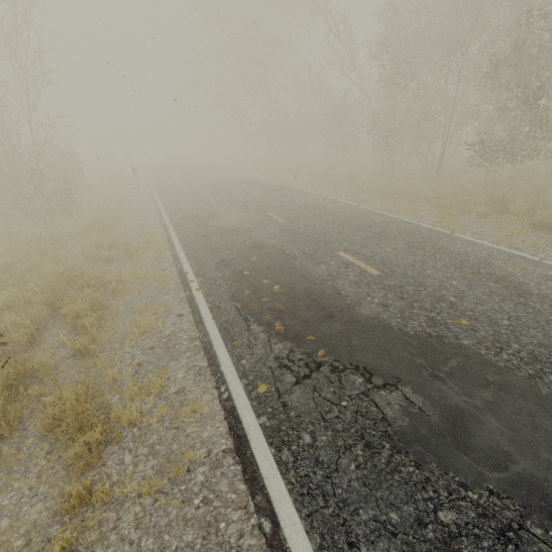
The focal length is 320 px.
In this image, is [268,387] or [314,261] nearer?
[268,387]

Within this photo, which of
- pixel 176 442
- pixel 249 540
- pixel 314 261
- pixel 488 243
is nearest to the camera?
pixel 249 540

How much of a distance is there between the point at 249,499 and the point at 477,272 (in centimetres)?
606

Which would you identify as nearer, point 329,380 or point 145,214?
point 329,380

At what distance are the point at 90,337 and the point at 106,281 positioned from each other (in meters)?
2.43

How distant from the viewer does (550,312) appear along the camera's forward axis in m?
5.26

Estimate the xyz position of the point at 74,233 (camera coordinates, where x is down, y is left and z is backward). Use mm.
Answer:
(-1705, 8087, -12728)

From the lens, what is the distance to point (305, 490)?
3095mm

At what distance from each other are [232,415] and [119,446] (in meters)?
1.37

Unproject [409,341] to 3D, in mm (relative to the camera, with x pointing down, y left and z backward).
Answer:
(962, -1957, -4824)

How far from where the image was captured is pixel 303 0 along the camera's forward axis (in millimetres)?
28992

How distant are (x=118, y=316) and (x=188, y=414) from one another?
11.2 ft

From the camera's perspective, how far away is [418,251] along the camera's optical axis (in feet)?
26.0

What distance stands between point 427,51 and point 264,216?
11.4 meters

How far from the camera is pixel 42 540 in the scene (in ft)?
9.87

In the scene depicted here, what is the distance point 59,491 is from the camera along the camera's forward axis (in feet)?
11.2

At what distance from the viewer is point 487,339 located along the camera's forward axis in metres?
4.73

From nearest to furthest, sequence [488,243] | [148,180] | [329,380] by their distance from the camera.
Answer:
[329,380] → [488,243] → [148,180]

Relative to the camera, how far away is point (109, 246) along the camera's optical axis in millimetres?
10528

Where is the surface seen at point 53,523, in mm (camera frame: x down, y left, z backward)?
(2384, 2148, -3137)

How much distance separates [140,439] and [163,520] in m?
1.06

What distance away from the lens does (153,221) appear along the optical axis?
1355 cm

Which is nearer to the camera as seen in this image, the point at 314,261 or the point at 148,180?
the point at 314,261
